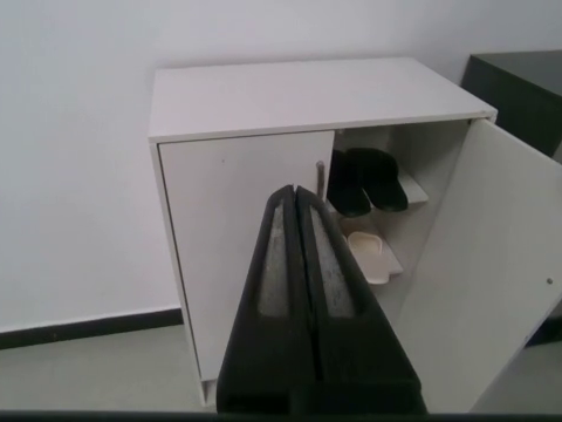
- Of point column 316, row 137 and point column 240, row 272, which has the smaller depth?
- point column 316, row 137
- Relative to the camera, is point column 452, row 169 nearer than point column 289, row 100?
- no
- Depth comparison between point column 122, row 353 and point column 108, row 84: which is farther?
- point column 122, row 353
